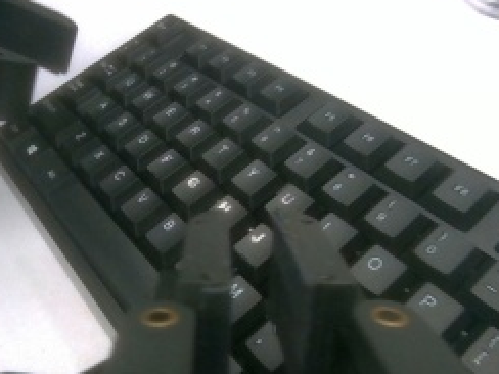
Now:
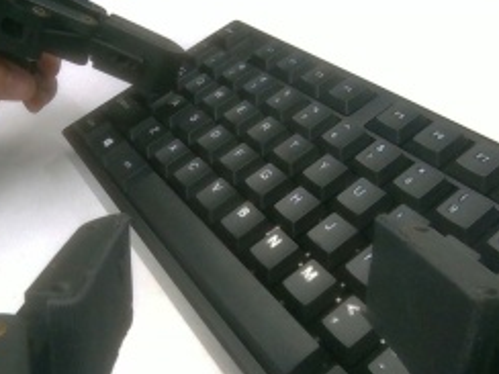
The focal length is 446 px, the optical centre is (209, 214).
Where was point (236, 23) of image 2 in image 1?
[169, 18]
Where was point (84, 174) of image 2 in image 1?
[11, 187]
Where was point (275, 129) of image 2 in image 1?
[204, 133]
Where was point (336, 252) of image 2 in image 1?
[262, 266]
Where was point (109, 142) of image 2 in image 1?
[33, 149]
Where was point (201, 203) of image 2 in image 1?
[126, 215]
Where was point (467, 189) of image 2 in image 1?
[396, 194]
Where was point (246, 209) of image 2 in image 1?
[172, 221]
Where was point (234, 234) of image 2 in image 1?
[159, 249]
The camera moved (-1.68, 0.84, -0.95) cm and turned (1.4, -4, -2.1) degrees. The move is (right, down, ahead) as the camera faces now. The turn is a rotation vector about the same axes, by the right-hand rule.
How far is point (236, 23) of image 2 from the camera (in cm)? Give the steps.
In image 1: (169, 18)
Lens distortion: small
Without the rotation = (169, 18) rotated by (-1.4, 4, 2.1) degrees = (207, 31)
Parallax in x = 207 - 236 = -29 px
Pixels from centre = 207 - 209 = -2 px
Depth = (focal length * move right - pixels from centre * move ahead) / parallax = (446 * (-1.68) - (-2) * (-0.95)) / (-29) = (-749.28 - 1.9) / (-29) = -751.18 / (-29) = 25.9 cm
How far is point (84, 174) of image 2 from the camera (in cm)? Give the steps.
In image 1: (11, 187)
Lens distortion: small
Without the rotation = (11, 187) rotated by (-1.4, 4, 2.1) degrees = (48, 192)
Parallax in x = 48 - 84 = -36 px
Pixels from centre = 48 - 209 = -161 px
Depth = (focal length * move right - pixels from centre * move ahead) / parallax = (446 * (-1.68) - (-161) * (-0.95)) / (-36) = (-749.28 - 152.95) / (-36) = -902.23 / (-36) = 25.1 cm
